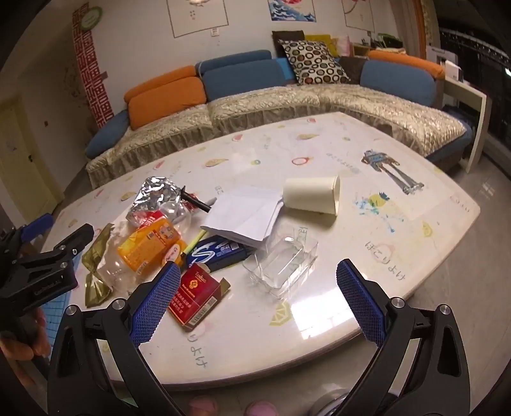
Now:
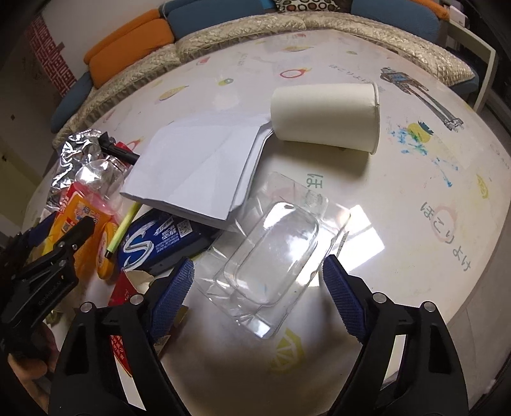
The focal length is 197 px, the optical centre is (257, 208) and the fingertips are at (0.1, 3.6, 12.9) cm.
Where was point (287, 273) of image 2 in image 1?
[288, 274]
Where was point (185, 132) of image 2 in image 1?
[237, 197]
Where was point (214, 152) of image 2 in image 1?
[256, 211]
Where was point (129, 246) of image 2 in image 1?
[197, 253]
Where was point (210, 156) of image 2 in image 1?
[254, 213]
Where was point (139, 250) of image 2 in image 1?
[204, 255]
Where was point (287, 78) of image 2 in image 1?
[296, 165]
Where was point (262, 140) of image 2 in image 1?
[278, 207]
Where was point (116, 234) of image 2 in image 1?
[189, 246]
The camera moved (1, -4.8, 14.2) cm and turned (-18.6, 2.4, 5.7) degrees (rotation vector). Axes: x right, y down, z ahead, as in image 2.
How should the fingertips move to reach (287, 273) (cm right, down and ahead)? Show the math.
In image 1: (288, 274)
Lens distortion: small
Without the rotation = (288, 274) rotated by (18.6, -2.4, -5.7) degrees = (281, 205)
Parallax in y = 205 - 273 = -68 px
Pixels from centre = 205 - 208 = -3 px
Depth = (focal length * move down - pixels from centre * move ahead) / parallax = (197 * (-4.8) - (-3) * 14.2) / (-68) = (-945.6 - (-42.6)) / (-68) = -903 / (-68) = 13.3 cm
Right of the camera ≈ 2.1 cm
Down from the camera ≈ 4.6 cm
From the fingertips = (right, down, depth) - fingertips = (2.1, 4.6, 13.3) - (0.1, 3.6, 12.9) = (2.0, 1.0, 0.4) cm
Is that point where the fingertips would close? maybe
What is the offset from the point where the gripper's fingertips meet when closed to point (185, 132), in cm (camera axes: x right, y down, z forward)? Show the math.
In image 1: (237, 197)
Lens distortion: too large to triangulate
Depth ≈ 15.0 cm
Right of the camera ≈ -6.1 cm
Down from the camera ≈ -6.5 cm
From the fingertips = (right, down, depth) - fingertips = (-6.1, -6.5, 15.0) - (0.1, 3.6, 12.9) = (-6.2, -10.1, 2.1) cm
Is that point where the fingertips would close? no
